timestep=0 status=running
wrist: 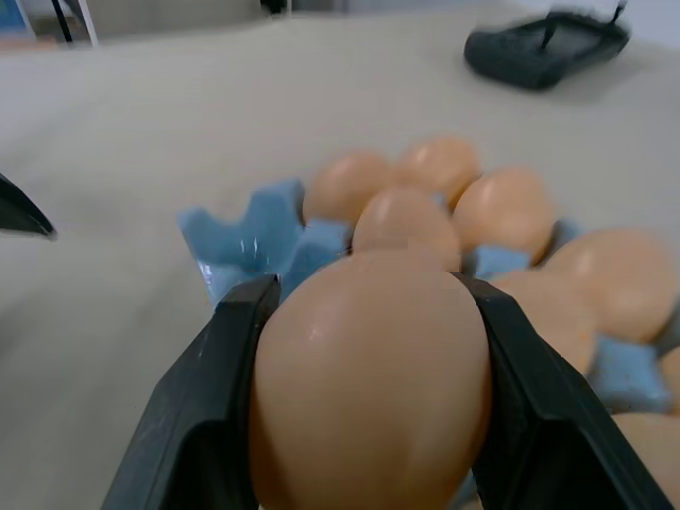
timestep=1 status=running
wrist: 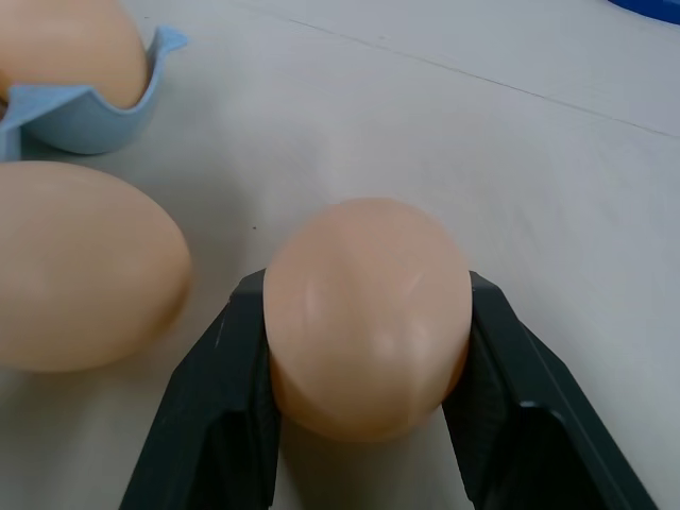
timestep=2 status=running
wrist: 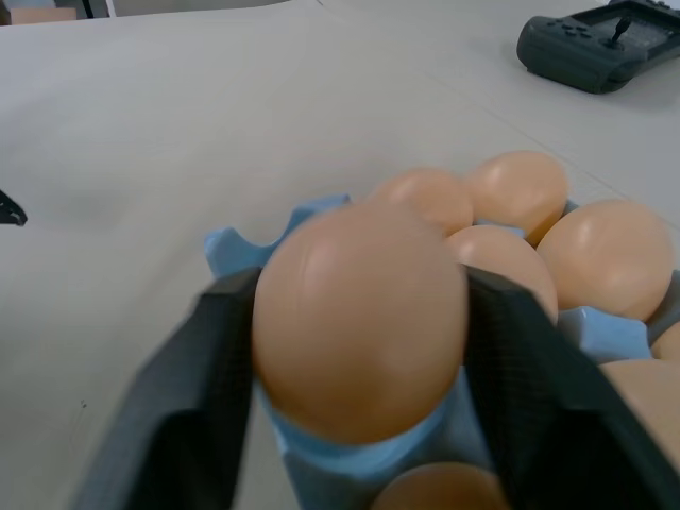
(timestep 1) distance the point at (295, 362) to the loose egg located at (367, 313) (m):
0.013
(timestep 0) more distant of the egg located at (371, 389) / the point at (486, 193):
point at (486, 193)
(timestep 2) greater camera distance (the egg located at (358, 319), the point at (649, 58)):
point at (649, 58)
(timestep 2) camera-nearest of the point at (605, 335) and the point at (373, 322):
point at (373, 322)
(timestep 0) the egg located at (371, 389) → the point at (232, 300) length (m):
0.032
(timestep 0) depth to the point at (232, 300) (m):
0.077
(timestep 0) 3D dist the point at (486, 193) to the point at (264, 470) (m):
0.157
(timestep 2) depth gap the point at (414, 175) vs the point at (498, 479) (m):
0.094
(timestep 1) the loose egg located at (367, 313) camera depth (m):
0.062
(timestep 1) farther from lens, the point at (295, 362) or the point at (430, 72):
point at (430, 72)
